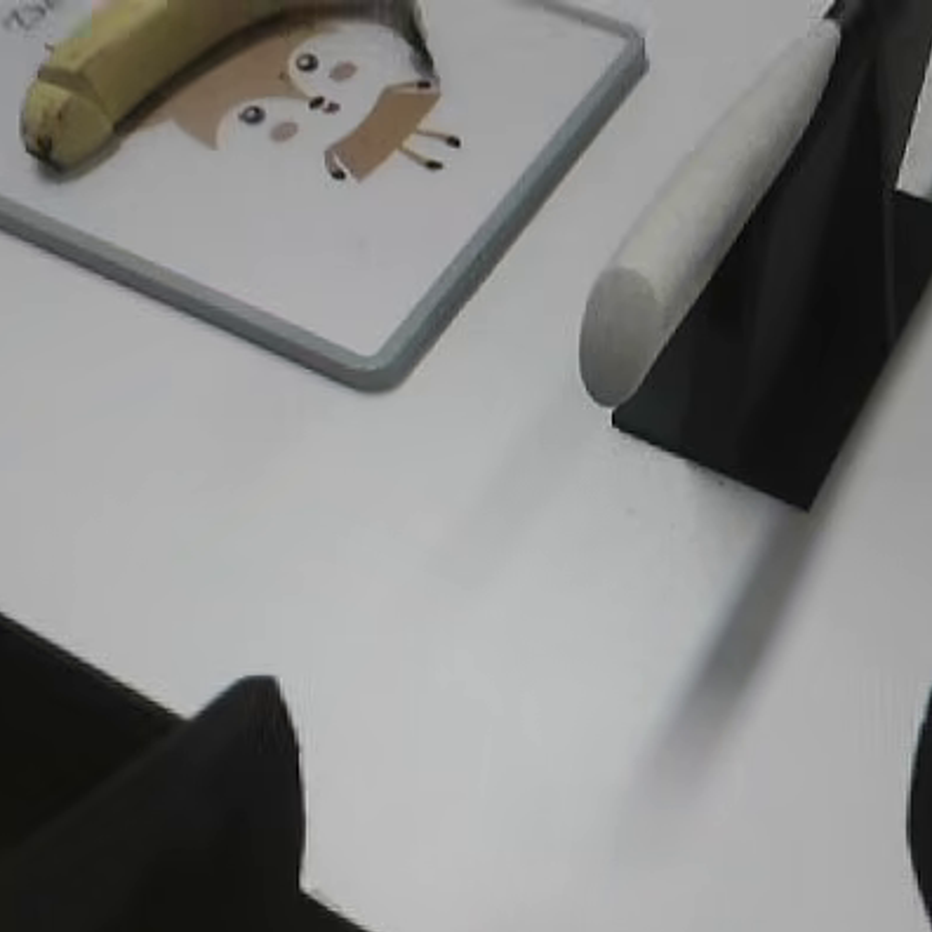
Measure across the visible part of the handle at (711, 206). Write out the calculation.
Real span ≈ 2.0 cm
Edges: (669, 179), (742, 227)
Span in pixels = sqrt((742 - 669)^2 + (227 - 179)^2) = 87 px
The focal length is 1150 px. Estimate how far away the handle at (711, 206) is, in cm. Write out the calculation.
Distance = focal length * real span / span in pixels = 1150 * 2.0 / 87 = 26.4 cm
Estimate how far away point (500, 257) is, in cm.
45.5
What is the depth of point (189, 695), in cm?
35.8
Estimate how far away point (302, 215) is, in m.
0.457
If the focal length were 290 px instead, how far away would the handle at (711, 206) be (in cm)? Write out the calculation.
Distance = focal length * real span / span in pixels = 290 * 2.0 / 87 = 6.7 cm
